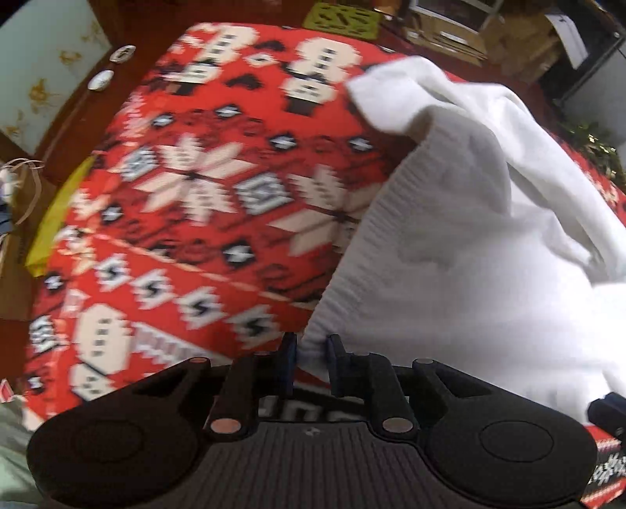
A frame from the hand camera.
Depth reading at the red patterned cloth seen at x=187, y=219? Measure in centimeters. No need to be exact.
about 22 cm
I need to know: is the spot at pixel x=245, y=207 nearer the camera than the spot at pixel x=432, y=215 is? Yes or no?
no
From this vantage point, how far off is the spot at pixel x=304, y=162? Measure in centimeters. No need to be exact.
about 24 cm
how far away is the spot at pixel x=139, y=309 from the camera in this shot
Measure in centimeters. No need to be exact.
about 20 cm
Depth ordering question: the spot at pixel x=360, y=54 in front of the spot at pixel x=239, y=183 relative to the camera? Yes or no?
no
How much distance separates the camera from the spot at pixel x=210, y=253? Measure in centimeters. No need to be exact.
about 22 cm
